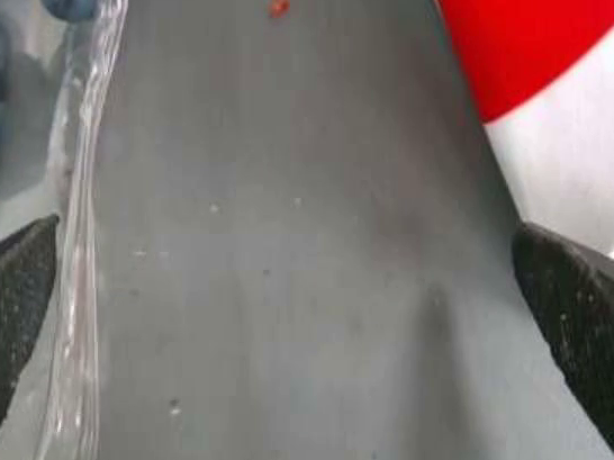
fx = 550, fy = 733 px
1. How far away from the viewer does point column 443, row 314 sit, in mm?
~153 mm.
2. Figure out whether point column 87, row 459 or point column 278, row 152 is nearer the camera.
Point column 87, row 459.
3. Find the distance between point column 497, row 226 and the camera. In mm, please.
~166 mm.
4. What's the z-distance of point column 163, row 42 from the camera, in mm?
~187 mm.
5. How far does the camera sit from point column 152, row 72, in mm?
~181 mm.
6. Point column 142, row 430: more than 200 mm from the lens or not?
No.
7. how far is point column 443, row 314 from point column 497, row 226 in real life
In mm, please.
~29 mm.
